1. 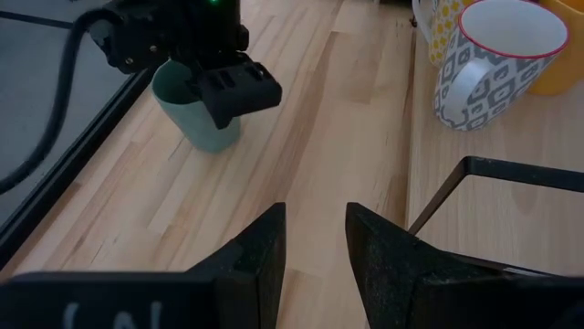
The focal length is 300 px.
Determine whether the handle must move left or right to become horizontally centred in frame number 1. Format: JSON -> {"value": "left"}
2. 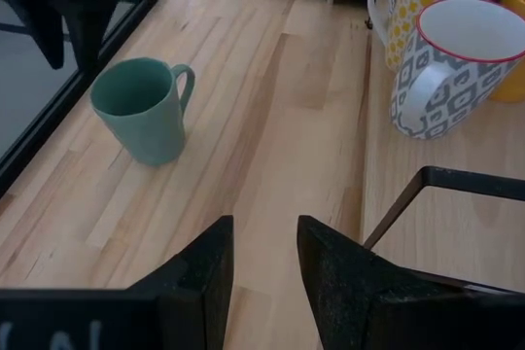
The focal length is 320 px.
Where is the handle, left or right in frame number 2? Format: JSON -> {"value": "right"}
